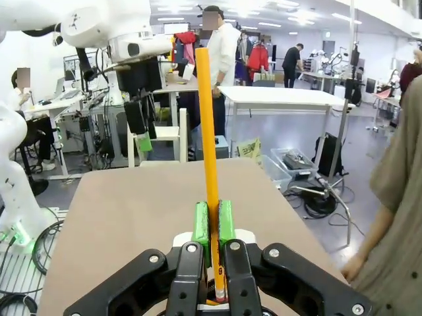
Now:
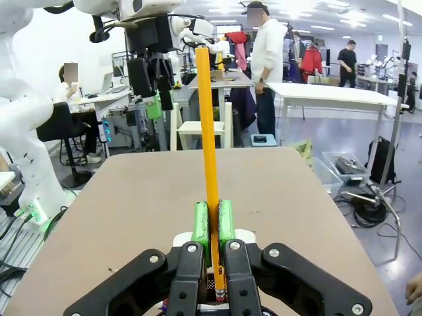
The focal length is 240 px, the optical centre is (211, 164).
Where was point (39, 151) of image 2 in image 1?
[19, 174]
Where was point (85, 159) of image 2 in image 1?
[40, 167]
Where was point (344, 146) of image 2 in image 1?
[290, 140]
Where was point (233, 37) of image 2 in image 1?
[183, 37]
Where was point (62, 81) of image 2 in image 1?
[14, 86]
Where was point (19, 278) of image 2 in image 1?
[19, 303]
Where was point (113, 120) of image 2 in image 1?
[65, 125]
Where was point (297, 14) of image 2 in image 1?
[245, 13]
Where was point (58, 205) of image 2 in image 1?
[40, 225]
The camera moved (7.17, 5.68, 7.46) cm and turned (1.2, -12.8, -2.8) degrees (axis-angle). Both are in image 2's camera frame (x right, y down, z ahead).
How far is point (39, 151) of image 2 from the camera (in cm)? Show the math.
Match in image 1: (19, 174)
Lens distortion: too large to triangulate
Depth ~ 57.2 cm
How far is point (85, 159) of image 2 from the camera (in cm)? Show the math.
Match in image 1: (40, 167)
Lens distortion: too large to triangulate
Depth ~ 254.4 cm
